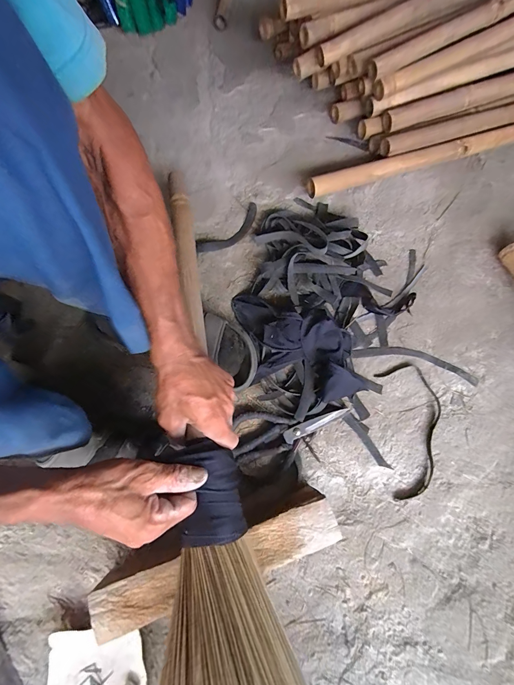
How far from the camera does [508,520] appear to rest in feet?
1.497

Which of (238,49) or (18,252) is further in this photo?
(238,49)

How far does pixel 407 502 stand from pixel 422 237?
49.4 centimetres

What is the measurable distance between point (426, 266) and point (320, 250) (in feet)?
0.763

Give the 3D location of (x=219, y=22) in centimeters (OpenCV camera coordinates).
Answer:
(-10.7, -91.9, 86.9)

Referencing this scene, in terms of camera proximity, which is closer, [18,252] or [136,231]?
[18,252]

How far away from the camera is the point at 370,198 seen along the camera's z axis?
0.639 metres

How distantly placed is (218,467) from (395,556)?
0.313 meters

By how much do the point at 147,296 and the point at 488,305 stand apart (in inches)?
23.95

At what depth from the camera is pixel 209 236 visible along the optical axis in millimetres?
607

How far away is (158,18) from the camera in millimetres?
842

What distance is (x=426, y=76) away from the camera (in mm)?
616

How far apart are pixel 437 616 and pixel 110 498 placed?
1.542ft

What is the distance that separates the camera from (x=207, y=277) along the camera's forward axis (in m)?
0.572

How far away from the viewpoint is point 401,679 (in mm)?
387

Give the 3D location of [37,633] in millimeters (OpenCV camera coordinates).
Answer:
(-292, 387, 403)

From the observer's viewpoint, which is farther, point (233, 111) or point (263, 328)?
point (233, 111)

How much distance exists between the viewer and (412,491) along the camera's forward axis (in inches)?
18.35

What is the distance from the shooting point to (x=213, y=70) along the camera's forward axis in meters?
0.830

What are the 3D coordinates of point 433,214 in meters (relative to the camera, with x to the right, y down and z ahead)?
(0.367, -0.267, 0.631)

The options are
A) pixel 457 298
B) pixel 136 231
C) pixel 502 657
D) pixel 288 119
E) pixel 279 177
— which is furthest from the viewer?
pixel 288 119

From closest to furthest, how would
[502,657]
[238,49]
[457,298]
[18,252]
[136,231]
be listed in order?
[18,252] < [136,231] < [502,657] < [457,298] < [238,49]

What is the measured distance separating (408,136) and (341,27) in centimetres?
28.7
